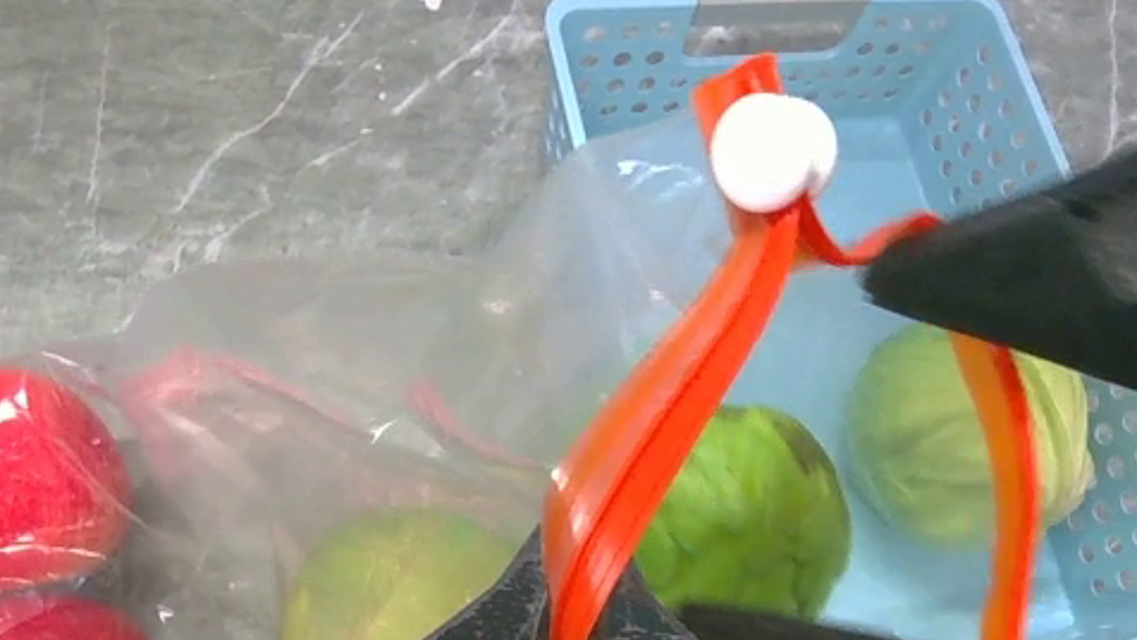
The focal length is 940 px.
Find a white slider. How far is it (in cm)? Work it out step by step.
Location: (772, 142)
Edge pixels: (710, 152), (837, 152)
Size in the image = 837 - 710 = 127 px
Real size: about 1.7 cm
Distance from the camera = focal length * real size / size in the image = 940 * 1.7 / 127 = 12.6 cm
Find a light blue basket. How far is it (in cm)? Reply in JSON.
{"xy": [920, 77], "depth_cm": 46.3}
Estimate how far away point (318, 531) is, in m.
0.351
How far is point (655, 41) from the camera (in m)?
0.387
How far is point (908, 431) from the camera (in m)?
0.352
